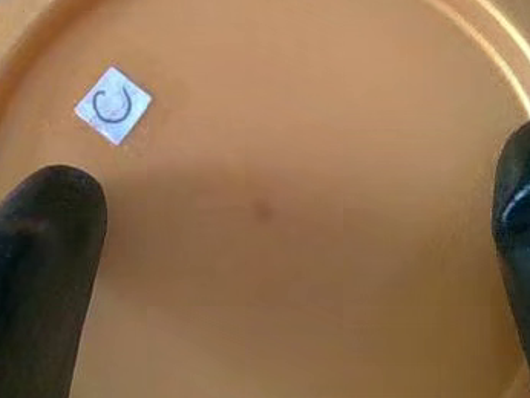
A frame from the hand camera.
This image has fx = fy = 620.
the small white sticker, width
0.4 inches

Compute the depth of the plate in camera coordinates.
4.5 inches

